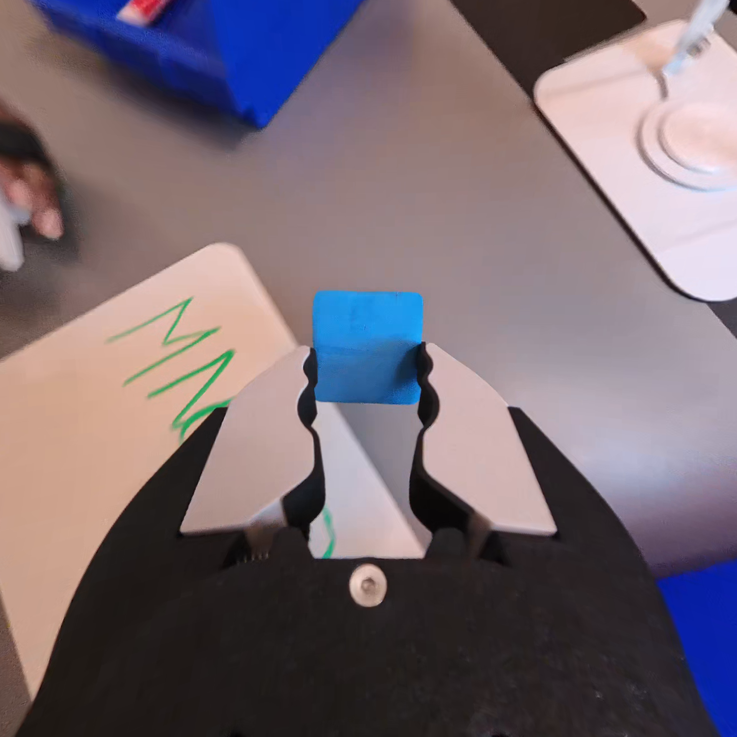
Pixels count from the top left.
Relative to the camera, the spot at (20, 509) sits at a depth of 19.9 centimeters.
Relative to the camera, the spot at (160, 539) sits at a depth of 5.9 centimeters.
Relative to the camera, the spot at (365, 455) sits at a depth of 20.0 centimeters.
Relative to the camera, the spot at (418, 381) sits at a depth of 13.2 centimeters.
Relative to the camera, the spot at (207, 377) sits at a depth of 21.5 centimeters.
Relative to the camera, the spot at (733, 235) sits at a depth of 22.1 centimeters.
